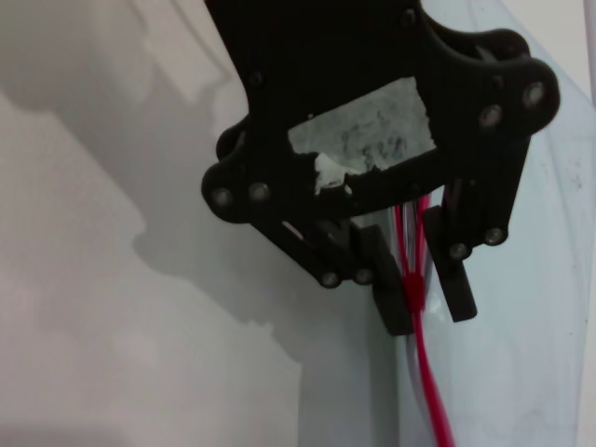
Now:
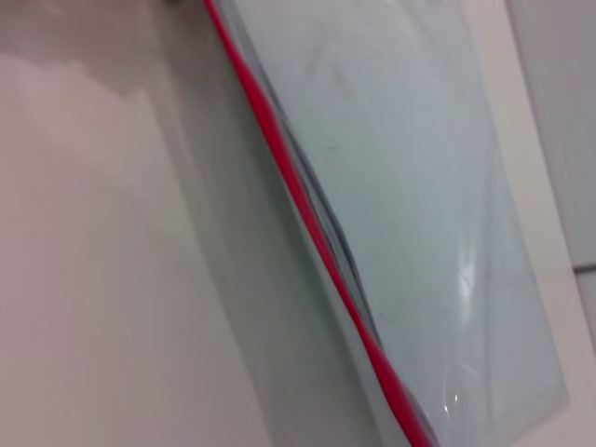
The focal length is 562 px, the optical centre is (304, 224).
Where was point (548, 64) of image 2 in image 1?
out of view
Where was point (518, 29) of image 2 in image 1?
out of view
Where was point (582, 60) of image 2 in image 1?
out of view
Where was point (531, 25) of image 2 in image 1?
out of view
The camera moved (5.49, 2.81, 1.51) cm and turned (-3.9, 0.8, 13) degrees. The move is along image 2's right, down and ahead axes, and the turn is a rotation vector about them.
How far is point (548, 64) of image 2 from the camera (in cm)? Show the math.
In image 1: out of view, so can't triangulate
Estimated depth ≈ 40.8 cm
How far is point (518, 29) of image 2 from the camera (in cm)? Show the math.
In image 1: out of view, so can't triangulate
Estimated depth ≈ 41.3 cm
